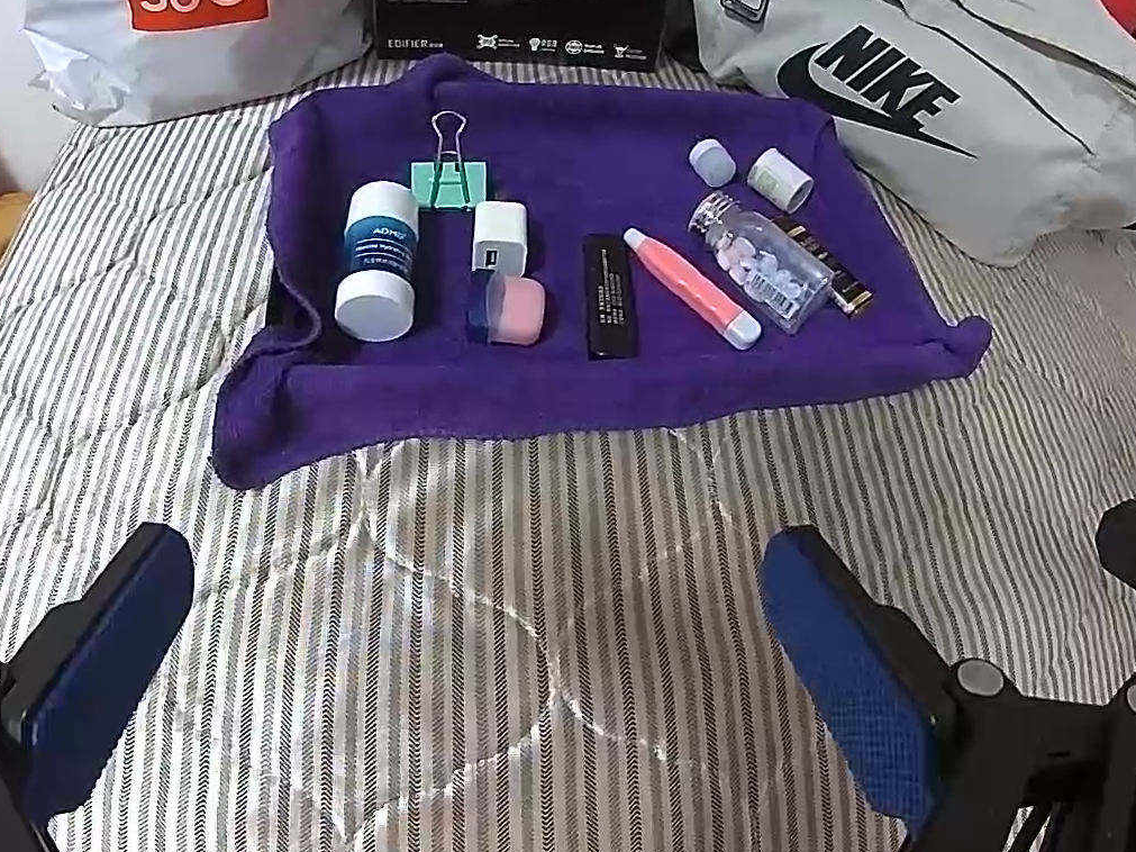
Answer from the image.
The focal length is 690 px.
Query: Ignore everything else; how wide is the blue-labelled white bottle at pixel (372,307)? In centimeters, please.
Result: 3.1 centimeters
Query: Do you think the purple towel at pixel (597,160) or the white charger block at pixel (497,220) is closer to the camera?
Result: The white charger block
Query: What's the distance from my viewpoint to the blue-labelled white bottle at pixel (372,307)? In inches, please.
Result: 11.9 inches
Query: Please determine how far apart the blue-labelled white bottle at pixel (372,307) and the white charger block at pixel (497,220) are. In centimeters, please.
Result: 7.9 centimeters
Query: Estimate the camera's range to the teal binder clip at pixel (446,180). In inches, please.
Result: 14.6 inches
